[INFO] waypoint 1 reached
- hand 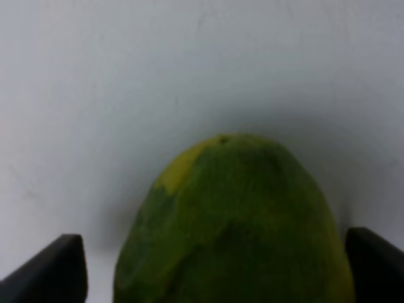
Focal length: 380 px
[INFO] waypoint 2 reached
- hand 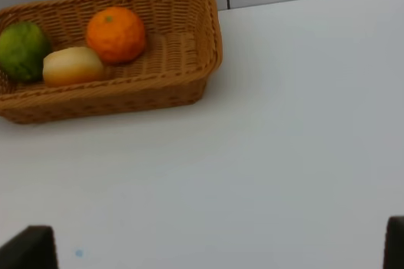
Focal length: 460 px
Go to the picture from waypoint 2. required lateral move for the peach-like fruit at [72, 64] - Left
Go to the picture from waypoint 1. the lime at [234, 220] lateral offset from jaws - Right 0.2 cm
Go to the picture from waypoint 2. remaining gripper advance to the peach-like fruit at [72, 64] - 39.4 cm
